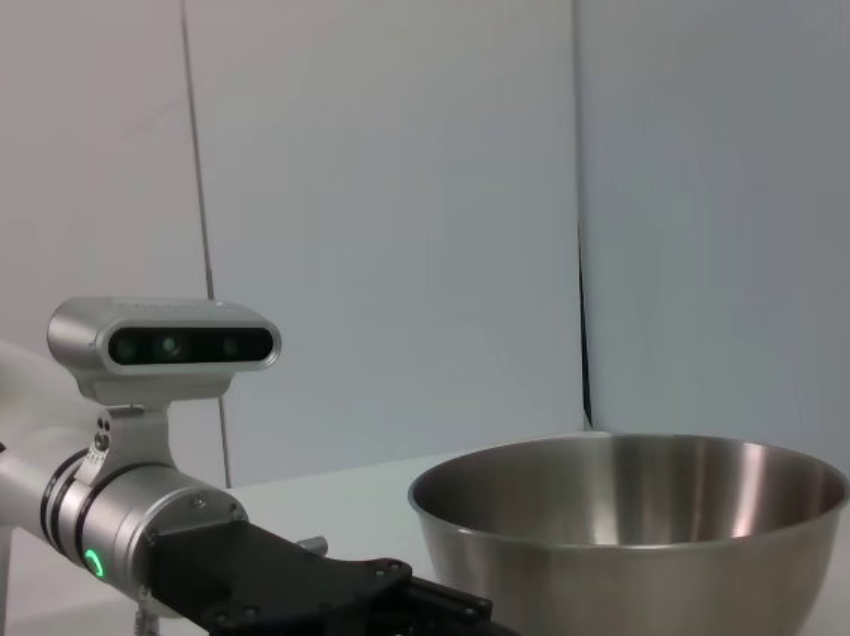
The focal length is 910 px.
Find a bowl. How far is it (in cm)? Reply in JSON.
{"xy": [653, 564], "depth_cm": 37.5}
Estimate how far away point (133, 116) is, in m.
0.808
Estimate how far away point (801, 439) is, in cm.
77.0
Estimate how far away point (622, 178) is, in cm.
95.3
